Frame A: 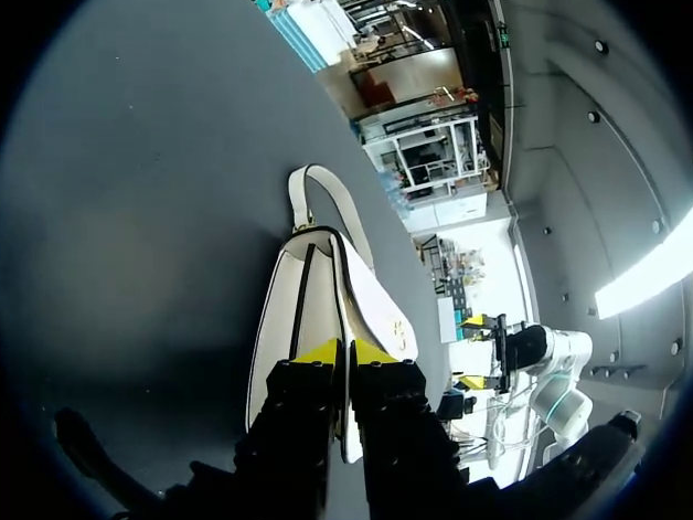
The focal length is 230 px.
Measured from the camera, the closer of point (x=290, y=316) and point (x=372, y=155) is point (x=290, y=316).
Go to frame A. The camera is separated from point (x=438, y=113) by 2.7 m.
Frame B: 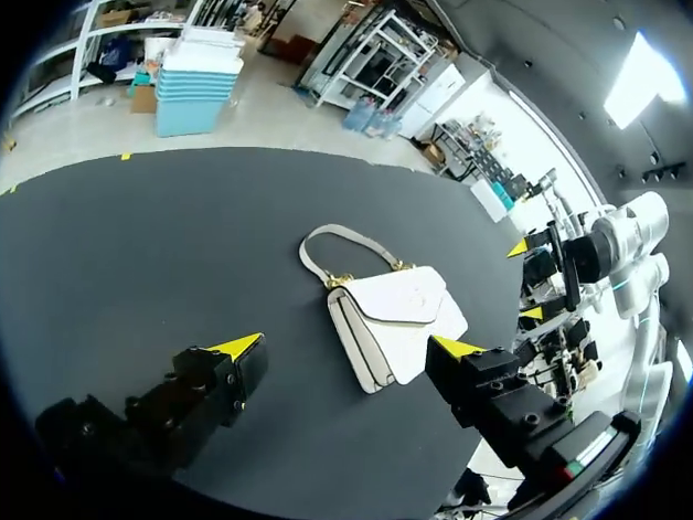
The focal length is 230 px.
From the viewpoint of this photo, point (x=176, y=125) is 1.1 m away.
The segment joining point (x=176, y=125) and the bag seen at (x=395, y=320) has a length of 1.8 m.
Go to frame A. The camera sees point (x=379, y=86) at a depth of 4.0 m.
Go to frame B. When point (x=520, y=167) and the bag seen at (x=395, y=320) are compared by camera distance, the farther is point (x=520, y=167).
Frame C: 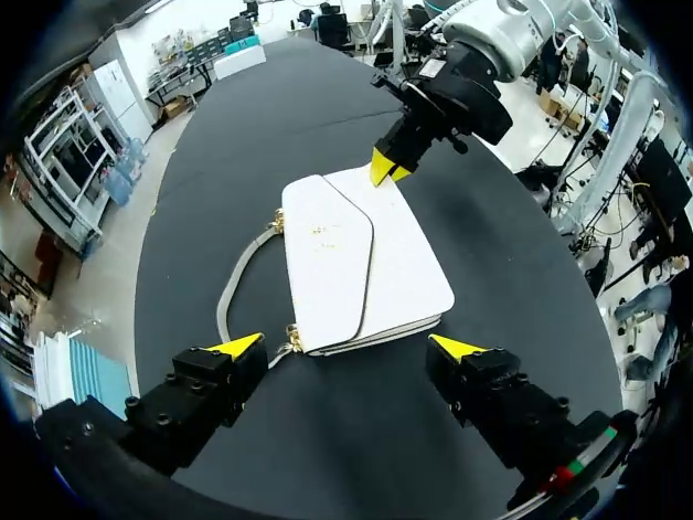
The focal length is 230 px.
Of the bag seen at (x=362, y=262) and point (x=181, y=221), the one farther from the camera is point (x=181, y=221).
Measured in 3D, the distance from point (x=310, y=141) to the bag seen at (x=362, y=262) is 0.3 m.
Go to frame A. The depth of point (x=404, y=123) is 3.0 m.
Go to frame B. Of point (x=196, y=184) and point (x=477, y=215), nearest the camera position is point (x=196, y=184).
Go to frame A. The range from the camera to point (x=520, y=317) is 4.5 m.
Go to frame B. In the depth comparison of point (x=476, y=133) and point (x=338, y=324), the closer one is point (x=338, y=324).
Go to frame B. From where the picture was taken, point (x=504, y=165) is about 4.2 m away.
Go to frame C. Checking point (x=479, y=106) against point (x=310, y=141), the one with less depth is point (x=479, y=106).
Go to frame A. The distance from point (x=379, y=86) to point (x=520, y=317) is 6.3 m.
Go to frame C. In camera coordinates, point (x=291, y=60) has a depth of 0.8 m.
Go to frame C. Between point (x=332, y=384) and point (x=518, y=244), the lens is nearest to point (x=332, y=384).
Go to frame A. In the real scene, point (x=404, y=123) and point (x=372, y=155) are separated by 0.8 m, point to point.
